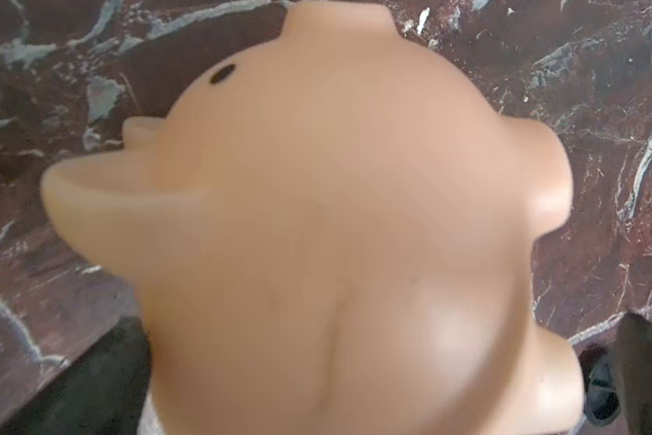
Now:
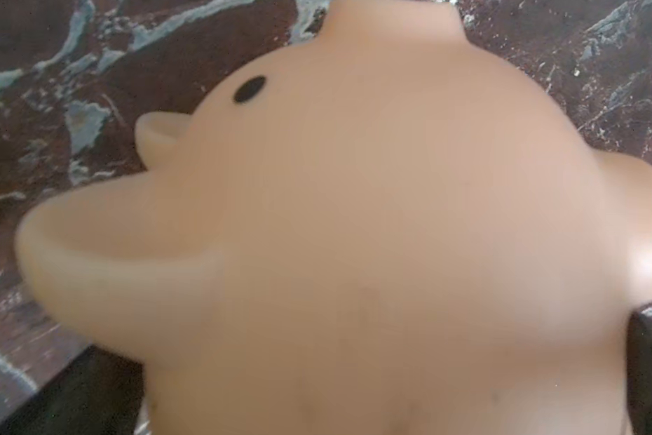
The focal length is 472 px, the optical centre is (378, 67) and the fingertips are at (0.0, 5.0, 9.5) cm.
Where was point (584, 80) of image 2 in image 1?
[532, 106]
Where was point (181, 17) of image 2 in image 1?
[193, 16]
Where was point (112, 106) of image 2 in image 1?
[127, 84]
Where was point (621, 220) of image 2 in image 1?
[520, 165]
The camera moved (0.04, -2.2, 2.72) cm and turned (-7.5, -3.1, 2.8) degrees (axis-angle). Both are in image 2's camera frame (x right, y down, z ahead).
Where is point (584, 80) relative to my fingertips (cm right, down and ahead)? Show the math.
Same point in image 1: (532, 106)
Lens distortion: small
With the camera's turn undone = (532, 106) rotated by (7.5, 3.1, -2.8) degrees = (561, 36)
Disparity in y = 36 − 80 = -44 px
Pixels from centre = 36 − 67 = -31 px
Depth = (focal length × move down − pixels from centre × move ahead) / disparity = (472 × (-2.2) − (-31) × 2.72) / (-44) = (-1038.4 − (-84.32)) / (-44) = -954.08 / (-44) = 21.7 cm
Right of the camera = (x − centre x) × depth / focal length = (584 − 378) × 21.7 / 472 = 9.5 cm
Down from the camera = (y − centre y) × depth / focal length = (80 − 67) × 21.7 / 472 = 0.6 cm
Offset = (right, down, depth) − fingertips = (9.5, 0.6, 21.7) − (0.0, 5.0, 9.5) = (9.5, -4.4, 12.2) cm
Is that point where the fingertips would close? no
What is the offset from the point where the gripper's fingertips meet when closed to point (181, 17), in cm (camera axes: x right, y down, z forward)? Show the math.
Same point in image 1: (193, 16)
Lens distortion: small
With the camera's turn undone = (193, 16) rotated by (7.5, 3.1, -2.8) degrees = (215, -37)
Disparity in y = -37 − 17 = -54 px
Pixels from centre = -37 − 67 = -104 px
Depth = (focal length × move down − pixels from centre × move ahead) / disparity = (472 × (-2.2) − (-104) × 2.72) / (-54) = (-1038.4 − (-282.88)) / (-54) = -755.52 / (-54) = 14.0 cm
Right of the camera = (x − centre x) × depth / focal length = (181 − 378) × 14.0 / 472 = -5.8 cm
Down from the camera = (y − centre y) × depth / focal length = (17 − 67) × 14.0 / 472 = -1.5 cm
Offset = (right, down, depth) − fingertips = (-5.8, -1.5, 14.0) − (0.0, 5.0, 9.5) = (-5.8, -6.5, 4.5) cm
Is that point where the fingertips would close? no
